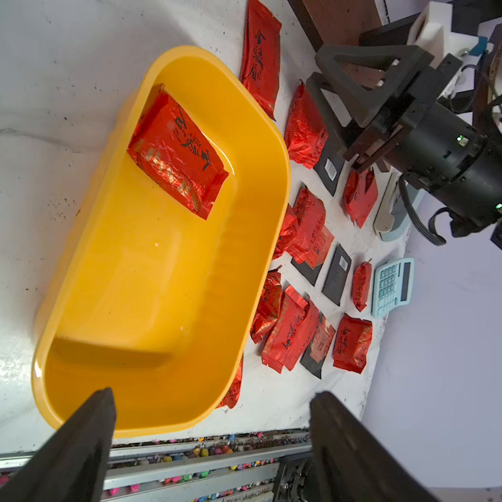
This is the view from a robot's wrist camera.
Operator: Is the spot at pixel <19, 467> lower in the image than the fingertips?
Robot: yes
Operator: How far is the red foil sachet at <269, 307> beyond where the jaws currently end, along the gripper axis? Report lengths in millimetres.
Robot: 203 mm
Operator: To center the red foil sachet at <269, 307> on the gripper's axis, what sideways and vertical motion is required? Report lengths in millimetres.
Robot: 62 mm right; 121 mm down
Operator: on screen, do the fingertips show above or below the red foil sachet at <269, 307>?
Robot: below
